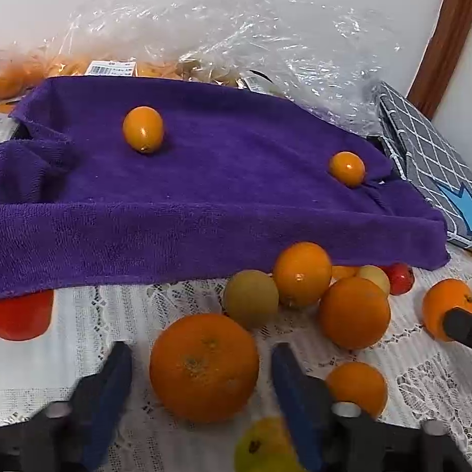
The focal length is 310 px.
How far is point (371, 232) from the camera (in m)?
0.183
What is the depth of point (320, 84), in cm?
32.6
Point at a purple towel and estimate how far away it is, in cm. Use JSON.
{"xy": [63, 208], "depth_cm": 12.2}
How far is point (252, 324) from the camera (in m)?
0.140
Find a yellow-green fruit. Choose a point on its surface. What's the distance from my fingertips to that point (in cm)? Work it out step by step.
Where the fingertips would meet: at (200, 350), depth ≈ 13.1 cm
Yellow-green fruit: at (250, 296), depth ≈ 13.8 cm
Ahead = object depth - fingertip depth = 13.8 - 13.1 = 0.7 cm
Right of the fingertips ≈ 2.2 cm
Down from the fingertips ≈ -2.3 cm
Distance = √(ahead² + right² + down²) = √(0.7² + 2.2² + (-2.3)²) = 3.3 cm
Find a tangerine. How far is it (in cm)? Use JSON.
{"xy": [354, 309], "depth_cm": 13.9}
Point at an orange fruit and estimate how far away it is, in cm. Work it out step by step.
Location: (204, 362)
Edges: (149, 368), (258, 368)
Size in pixels = 258 - 149 = 109 px
True size ≈ 3.9 cm
Depth = focal length × true size / size in pixels = 310 × 3.9 / 109 = 11.1 cm
